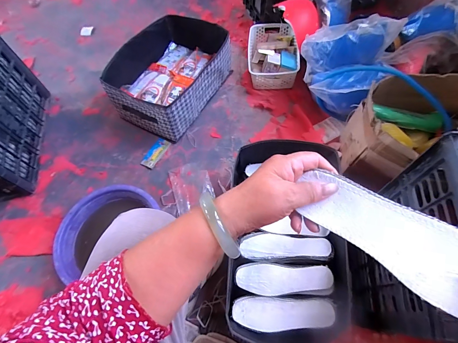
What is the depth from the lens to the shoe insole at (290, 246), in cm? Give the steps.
Edges: (238, 247), (331, 247)
Actual span across the line of sight ≈ 23.5 cm
Apparent span = 331 - 238 = 93 px
Focal length ≈ 270 px
Depth = focal length * actual span / apparent span = 270 * 23.5 / 93 = 68.2 cm
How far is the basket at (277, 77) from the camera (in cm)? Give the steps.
Edges: (273, 23), (273, 89)
Actual span across the line of sight ≈ 27.5 cm
Apparent span = 89 - 23 = 66 px
Depth = focal length * actual span / apparent span = 270 * 27.5 / 66 = 112.5 cm
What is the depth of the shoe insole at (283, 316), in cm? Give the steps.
Edges: (231, 313), (335, 317)
Actual span across the line of sight ≈ 23.1 cm
Apparent span = sqrt((335 - 231)^2 + (317 - 313)^2) = 104 px
Depth = focal length * actual span / apparent span = 270 * 23.1 / 104 = 60.0 cm
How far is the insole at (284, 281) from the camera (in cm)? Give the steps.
Edges: (235, 278), (333, 282)
Actual span across the line of sight ≈ 23.4 cm
Apparent span = sqrt((333 - 235)^2 + (282 - 278)^2) = 98 px
Depth = focal length * actual span / apparent span = 270 * 23.4 / 98 = 64.5 cm
